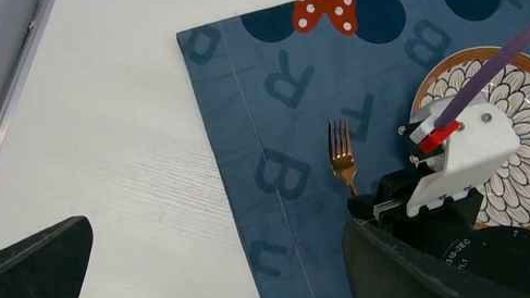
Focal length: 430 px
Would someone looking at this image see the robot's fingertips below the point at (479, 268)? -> No.
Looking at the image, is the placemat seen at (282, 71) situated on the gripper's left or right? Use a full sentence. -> From the hand's current position, the placemat seen at (282, 71) is to the right.
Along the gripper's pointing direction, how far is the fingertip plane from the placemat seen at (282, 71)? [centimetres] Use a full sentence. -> Looking down the gripper's axis, the fingertips are behind the placemat seen at (282, 71) by 30.3cm.
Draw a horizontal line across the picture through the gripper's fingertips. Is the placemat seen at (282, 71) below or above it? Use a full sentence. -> The placemat seen at (282, 71) appears above the gripper's fingertips in the picture.
